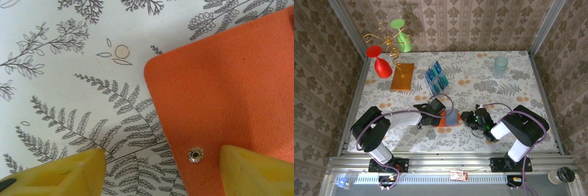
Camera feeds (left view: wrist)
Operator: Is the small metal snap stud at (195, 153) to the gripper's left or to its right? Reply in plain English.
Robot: The side of the gripper that the small metal snap stud at (195, 153) is on is the right.
